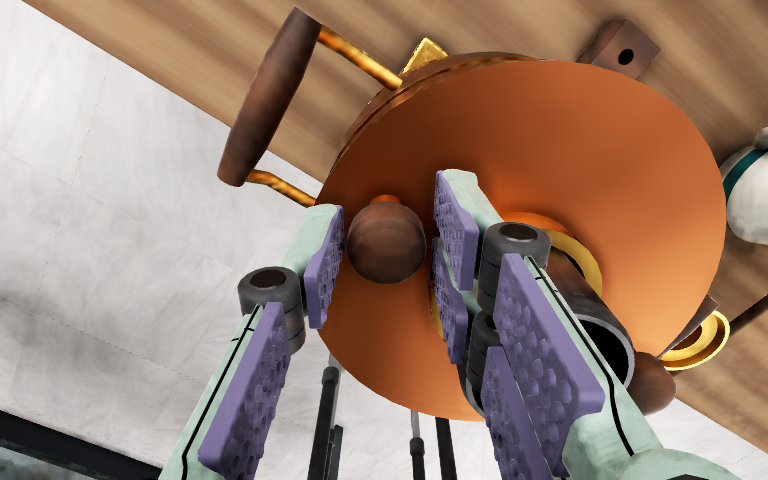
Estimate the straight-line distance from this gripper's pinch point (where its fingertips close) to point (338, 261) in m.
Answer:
0.018

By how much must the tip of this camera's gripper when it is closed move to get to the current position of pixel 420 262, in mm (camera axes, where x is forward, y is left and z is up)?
(5, -11, -4)

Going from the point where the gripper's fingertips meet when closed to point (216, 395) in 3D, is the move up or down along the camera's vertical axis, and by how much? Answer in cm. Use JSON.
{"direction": "down", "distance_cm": 2.3}

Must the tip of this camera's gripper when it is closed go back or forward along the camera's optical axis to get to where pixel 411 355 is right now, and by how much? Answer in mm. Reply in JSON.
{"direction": "forward", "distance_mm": 71}

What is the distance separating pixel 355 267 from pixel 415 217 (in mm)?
27

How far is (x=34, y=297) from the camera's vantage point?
1432mm

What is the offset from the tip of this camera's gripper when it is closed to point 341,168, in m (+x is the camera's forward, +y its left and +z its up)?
(0.026, 0.018, 0.032)

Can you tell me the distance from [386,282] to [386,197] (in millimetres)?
36

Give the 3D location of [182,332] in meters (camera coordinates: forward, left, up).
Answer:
(1.500, 0.772, -0.354)

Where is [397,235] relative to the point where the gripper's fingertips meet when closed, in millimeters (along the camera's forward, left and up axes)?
(-2, -3, 5)

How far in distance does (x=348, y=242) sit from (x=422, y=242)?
2.5 centimetres

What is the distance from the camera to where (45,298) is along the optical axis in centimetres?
143.4

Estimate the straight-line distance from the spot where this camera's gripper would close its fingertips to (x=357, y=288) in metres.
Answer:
0.057

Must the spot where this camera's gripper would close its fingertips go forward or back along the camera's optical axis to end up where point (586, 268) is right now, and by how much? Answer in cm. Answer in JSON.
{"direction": "forward", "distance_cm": 2.9}

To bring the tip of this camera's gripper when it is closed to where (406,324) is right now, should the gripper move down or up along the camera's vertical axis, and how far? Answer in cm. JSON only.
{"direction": "down", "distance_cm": 3.8}

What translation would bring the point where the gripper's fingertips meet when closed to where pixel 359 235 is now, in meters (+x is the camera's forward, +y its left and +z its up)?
(0.000, 0.010, 0.005)

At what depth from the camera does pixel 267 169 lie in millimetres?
1202

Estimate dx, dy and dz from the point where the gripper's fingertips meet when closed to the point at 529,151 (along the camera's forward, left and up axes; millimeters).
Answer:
(22, -55, 38)

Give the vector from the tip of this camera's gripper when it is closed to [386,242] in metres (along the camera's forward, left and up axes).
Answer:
(-0.001, 0.001, 0.003)

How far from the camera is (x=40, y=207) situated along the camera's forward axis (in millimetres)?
1268
